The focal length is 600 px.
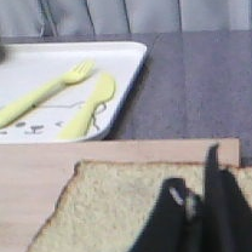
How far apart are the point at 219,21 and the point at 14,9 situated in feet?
0.919

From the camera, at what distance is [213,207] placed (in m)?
0.098

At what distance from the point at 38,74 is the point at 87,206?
33.9cm

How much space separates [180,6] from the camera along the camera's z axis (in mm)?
784

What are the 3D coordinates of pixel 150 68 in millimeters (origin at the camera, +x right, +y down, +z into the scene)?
(28, -65, 675)

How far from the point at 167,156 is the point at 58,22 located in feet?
1.425

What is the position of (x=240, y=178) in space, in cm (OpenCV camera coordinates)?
(6.9, 3.2, 36.3)

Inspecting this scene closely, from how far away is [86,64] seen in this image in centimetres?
66.8

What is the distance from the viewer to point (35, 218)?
388 mm

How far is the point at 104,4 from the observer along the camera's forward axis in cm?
79.8

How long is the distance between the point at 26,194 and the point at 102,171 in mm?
57

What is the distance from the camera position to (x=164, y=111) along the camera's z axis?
0.555 m

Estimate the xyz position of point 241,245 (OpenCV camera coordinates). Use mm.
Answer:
(17, 17, 87)

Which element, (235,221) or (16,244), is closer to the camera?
(235,221)

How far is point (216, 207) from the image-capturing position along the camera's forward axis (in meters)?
0.098

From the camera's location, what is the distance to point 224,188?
106 mm

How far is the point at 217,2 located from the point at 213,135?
1.068 ft

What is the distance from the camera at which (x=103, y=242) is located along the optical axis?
0.327 metres

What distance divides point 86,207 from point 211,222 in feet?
0.881
